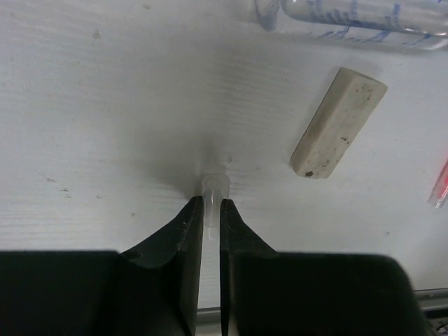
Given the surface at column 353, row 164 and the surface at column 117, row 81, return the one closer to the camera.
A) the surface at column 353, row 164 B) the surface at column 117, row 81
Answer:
B) the surface at column 117, row 81
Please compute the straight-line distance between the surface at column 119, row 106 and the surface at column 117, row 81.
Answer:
0.010m.
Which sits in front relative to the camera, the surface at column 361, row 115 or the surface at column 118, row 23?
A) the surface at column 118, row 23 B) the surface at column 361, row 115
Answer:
A) the surface at column 118, row 23
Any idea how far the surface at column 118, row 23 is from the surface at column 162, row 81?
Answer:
0.024m.
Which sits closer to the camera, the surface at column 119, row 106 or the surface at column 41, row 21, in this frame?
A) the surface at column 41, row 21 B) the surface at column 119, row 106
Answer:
A) the surface at column 41, row 21
